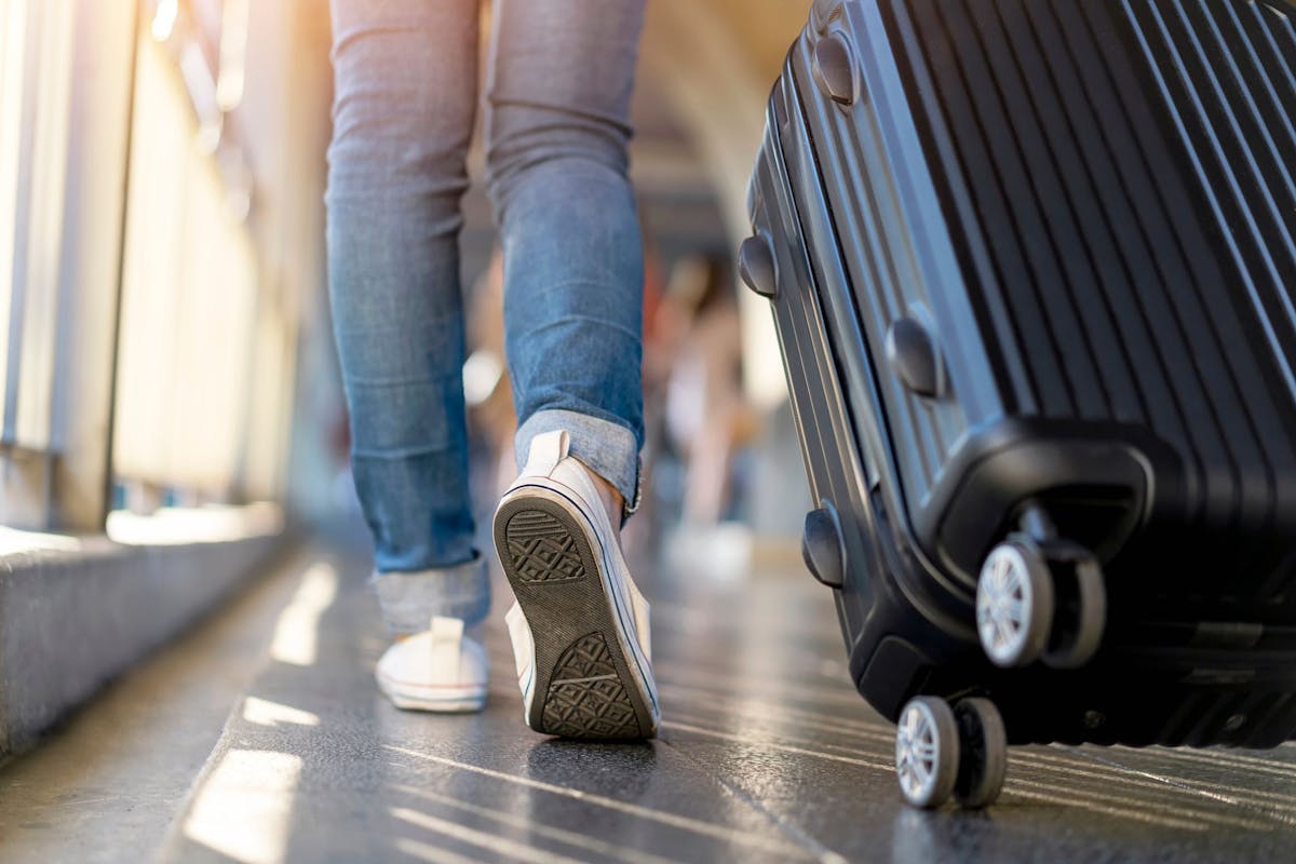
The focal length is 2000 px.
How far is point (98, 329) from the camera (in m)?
1.94
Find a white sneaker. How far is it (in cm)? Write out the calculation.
Pixel: (571, 605)
Opposite edges: (536, 440), (603, 738)
Size in pixels = sqrt((603 - 536)^2 + (738 - 440)^2) = 305 px
Real size ≈ 21.3 cm
Distance = focal length * real size / size in pixels = 2000 * 21.3 / 305 = 139.7 cm
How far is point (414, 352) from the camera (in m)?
1.54
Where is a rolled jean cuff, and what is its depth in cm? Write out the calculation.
Pixel: (589, 448)
Opposite edges: (527, 417), (639, 472)
Size in pixels = sqrt((639 - 527)^2 + (472 - 417)^2) = 125 px
Real size ≈ 8.9 cm
Distance = focal length * real size / size in pixels = 2000 * 8.9 / 125 = 142.4 cm
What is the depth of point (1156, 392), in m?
1.19
